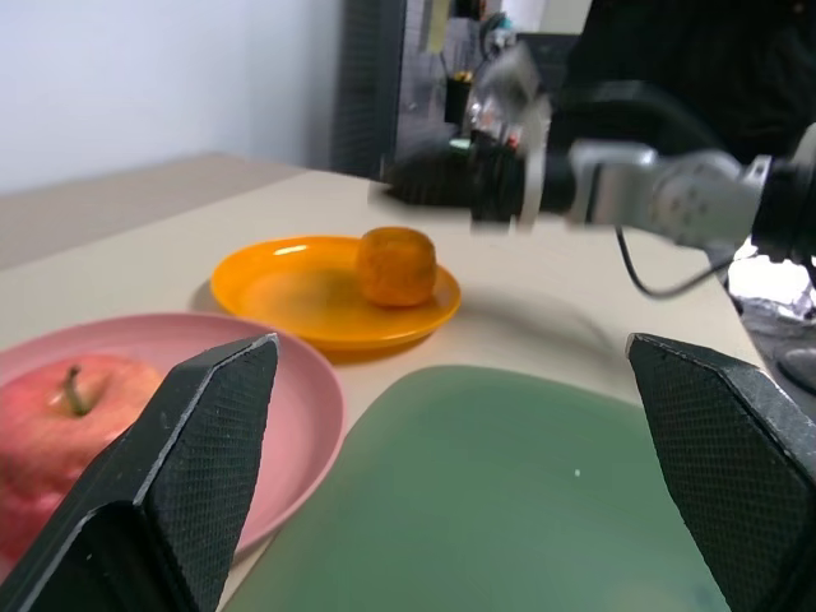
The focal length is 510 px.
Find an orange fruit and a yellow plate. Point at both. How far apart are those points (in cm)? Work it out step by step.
Orange fruit: pixel (397, 267), depth ≈ 38.2 cm
Yellow plate: pixel (291, 297), depth ≈ 41.0 cm
Difference across the image ≈ 8.9 cm
Depth difference = 41.0 - 38.2 = 2.8 cm
Straight-line distance = √(difference across the image² + depth difference²) = √(8.9² + 2.8²) = 9.3 cm
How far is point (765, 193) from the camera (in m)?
0.307
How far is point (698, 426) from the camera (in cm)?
7.7
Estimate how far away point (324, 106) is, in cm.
122.9
